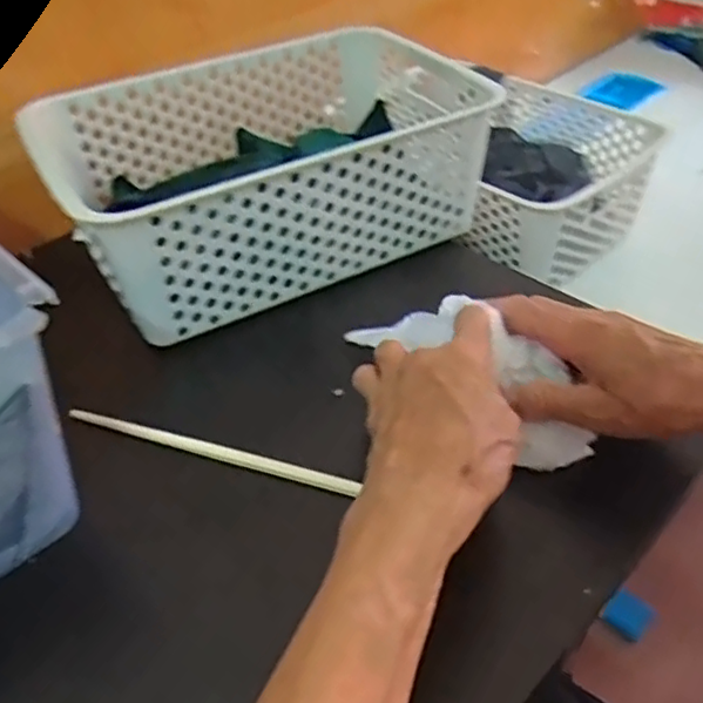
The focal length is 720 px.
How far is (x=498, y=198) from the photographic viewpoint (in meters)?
0.614

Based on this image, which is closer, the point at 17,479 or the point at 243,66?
the point at 17,479

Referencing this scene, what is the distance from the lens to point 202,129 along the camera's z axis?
2.000ft

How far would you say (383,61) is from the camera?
24.71 inches

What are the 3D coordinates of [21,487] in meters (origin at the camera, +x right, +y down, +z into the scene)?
(-0.154, 0.063, 0.341)

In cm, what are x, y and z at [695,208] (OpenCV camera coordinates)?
(43.4, -18.1, 88.6)

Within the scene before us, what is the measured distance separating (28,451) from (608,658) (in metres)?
0.975

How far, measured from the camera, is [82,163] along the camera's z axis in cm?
57.3

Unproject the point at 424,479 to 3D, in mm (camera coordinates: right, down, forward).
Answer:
(30, 53, 296)

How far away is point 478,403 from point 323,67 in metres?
0.431

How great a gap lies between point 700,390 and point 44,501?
32.2 cm

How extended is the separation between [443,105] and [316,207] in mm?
198

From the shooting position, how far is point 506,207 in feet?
2.014

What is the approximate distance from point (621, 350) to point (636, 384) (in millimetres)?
20

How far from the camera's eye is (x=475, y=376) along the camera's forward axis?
33.2 centimetres

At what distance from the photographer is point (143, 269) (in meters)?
0.438

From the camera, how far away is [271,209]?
45.5 centimetres

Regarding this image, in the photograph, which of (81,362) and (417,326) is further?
(81,362)

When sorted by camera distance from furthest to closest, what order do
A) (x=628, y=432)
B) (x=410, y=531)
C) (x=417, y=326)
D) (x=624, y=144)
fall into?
(x=624, y=144) > (x=417, y=326) > (x=628, y=432) > (x=410, y=531)

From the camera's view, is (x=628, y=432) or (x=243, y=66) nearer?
(x=628, y=432)

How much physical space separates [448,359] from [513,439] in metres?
0.047

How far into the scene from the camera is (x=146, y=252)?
430 millimetres

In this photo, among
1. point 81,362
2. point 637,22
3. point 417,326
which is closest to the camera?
point 417,326
